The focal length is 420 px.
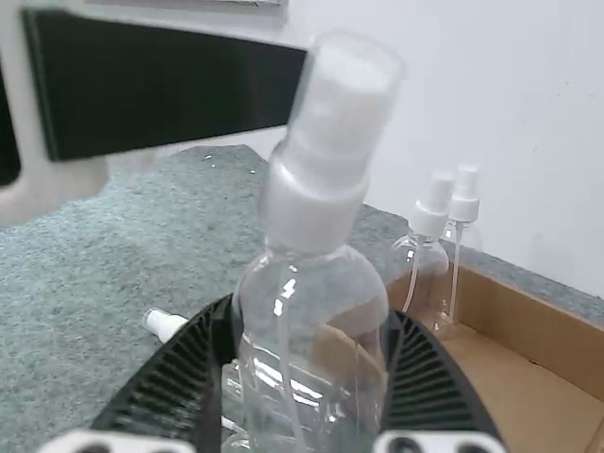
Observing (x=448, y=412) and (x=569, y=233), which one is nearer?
(x=448, y=412)

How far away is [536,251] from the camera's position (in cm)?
47.3

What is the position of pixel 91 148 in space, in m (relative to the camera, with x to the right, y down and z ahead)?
(-0.040, -0.014, 0.078)

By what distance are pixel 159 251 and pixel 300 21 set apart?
393 millimetres

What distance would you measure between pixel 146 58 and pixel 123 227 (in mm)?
451

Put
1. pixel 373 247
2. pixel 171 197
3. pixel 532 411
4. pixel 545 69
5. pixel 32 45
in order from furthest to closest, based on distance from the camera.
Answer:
pixel 171 197 > pixel 373 247 > pixel 545 69 > pixel 532 411 > pixel 32 45

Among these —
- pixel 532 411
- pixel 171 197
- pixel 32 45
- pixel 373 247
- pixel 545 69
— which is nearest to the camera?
pixel 32 45

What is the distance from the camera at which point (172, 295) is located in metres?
0.378

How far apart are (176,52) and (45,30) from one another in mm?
21

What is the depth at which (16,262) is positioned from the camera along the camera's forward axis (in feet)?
1.334

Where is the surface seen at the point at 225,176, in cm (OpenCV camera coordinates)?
(-13.7, -8.1, 67.4)

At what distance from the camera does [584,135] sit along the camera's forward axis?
410mm

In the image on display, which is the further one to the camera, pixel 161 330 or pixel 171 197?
pixel 171 197

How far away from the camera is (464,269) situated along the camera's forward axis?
35.8cm

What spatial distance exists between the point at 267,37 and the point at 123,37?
65.4 cm

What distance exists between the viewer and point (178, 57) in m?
0.078

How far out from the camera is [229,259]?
44.6cm

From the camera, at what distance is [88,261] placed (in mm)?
417

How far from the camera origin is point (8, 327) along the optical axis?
32.8 centimetres

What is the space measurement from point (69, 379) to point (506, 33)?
1.616 ft

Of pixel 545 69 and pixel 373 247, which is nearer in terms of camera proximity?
pixel 545 69

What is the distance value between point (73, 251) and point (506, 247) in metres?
0.472

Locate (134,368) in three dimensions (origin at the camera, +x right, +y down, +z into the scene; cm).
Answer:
(-12.5, 10.0, 30.2)
